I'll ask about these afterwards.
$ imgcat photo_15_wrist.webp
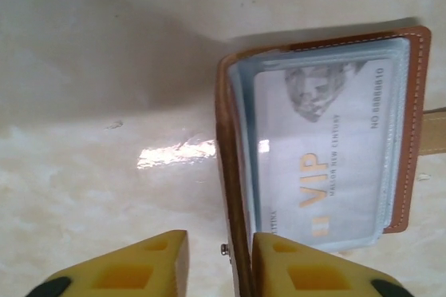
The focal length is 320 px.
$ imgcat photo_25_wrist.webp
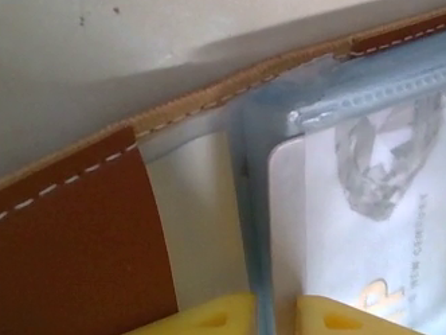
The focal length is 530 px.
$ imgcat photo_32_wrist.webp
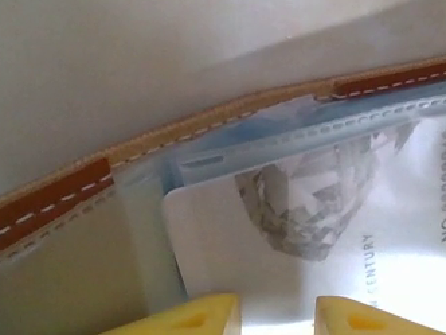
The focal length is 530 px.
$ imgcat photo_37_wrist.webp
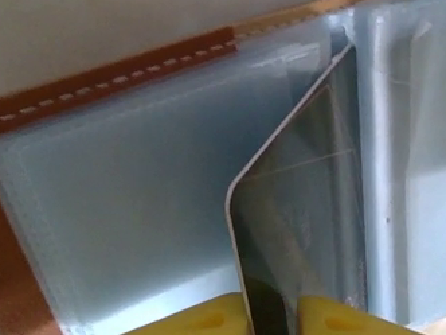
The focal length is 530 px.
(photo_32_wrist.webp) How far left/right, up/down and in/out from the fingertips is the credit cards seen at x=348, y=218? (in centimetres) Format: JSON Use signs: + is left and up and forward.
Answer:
{"left_cm": -1.3, "up_cm": 1.5, "forward_cm": 1.0}
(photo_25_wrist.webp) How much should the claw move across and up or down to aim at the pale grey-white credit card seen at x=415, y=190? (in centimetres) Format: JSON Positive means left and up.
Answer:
{"left_cm": -2.5, "up_cm": 2.0}
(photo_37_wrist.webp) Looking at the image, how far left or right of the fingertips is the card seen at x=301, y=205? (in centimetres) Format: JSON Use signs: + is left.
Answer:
{"left_cm": -0.4}
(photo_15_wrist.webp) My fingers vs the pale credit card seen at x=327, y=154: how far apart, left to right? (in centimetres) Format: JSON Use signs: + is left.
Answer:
{"left_cm": -4.5}
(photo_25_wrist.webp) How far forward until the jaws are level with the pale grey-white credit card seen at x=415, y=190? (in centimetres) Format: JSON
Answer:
{"value_cm": 1.2}
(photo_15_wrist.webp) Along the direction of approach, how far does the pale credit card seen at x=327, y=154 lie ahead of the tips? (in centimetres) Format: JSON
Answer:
{"value_cm": 4.6}
